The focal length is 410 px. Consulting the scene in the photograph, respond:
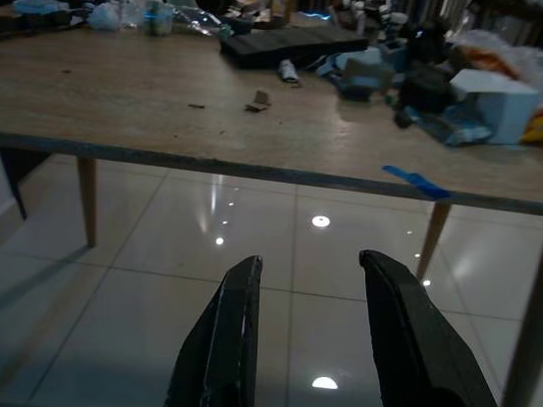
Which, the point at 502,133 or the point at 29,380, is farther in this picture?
the point at 29,380

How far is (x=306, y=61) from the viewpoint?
27.93 inches

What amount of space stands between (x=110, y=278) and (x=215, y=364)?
3.894 feet

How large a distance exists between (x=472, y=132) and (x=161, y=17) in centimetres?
58.7

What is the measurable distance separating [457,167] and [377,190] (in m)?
0.115

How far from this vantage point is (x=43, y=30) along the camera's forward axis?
28.02 inches

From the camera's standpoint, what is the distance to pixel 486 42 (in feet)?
2.368

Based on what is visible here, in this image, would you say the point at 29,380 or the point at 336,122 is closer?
the point at 336,122

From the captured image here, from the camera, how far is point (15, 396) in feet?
2.866

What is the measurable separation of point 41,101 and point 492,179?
515 millimetres

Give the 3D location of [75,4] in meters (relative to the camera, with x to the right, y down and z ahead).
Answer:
(-0.400, -0.406, 0.846)

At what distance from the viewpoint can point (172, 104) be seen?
0.510 meters

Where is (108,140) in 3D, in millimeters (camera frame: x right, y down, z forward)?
(-163, -63, 412)

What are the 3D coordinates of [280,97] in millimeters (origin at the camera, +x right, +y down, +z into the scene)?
(14, -152, 582)

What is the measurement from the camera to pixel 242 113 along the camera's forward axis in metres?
0.513

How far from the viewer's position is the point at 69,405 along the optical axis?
868 millimetres

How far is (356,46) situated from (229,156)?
434 millimetres

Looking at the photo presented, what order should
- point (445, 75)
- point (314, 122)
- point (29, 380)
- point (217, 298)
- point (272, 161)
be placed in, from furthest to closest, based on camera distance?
point (29, 380)
point (445, 75)
point (314, 122)
point (272, 161)
point (217, 298)

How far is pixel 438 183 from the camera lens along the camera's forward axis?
417mm

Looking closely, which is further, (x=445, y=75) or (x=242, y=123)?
(x=445, y=75)

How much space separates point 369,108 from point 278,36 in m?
0.262

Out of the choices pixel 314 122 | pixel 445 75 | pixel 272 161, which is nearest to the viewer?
pixel 272 161

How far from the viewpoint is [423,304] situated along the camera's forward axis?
82mm
